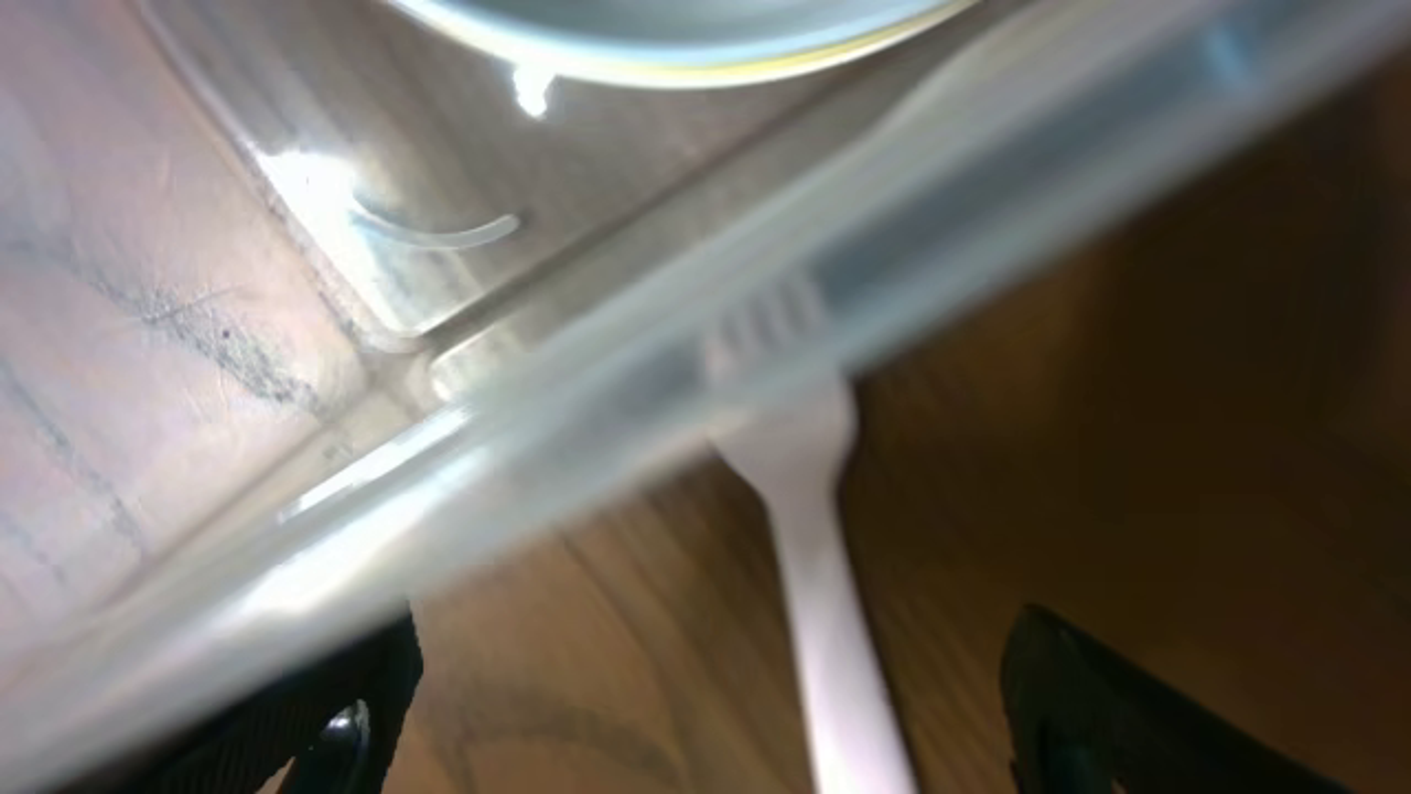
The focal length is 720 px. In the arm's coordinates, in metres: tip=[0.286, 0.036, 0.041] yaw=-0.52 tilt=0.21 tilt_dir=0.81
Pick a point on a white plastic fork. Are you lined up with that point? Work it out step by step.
White plastic fork: pixel (785, 437)
Going straight down, the gripper lands at: (686, 505)
Offset right in the image ≈ 0.019 m
Offset up in the image ≈ 0.015 m
Image right, in the arm's axes = (cos(yaw), sin(yaw)) = (cos(-0.52), sin(-0.52)) = (0.868, -0.497)
Image up, in the arm's axes = (-sin(yaw), cos(yaw)) = (0.497, 0.868)
Move = offset right × image right + offset up × image up = 0.019 × (0.868, -0.497) + 0.015 × (0.497, 0.868) = (0.024, 0.004) m
Goal = tip + move = (0.286, 0.036) + (0.024, 0.004) = (0.310, 0.040) m
Distance to move = √(0.024² + 0.004²) = 0.024 m
Lined up (within 0.02 m)? 0.024 ≥ 0.02, so no
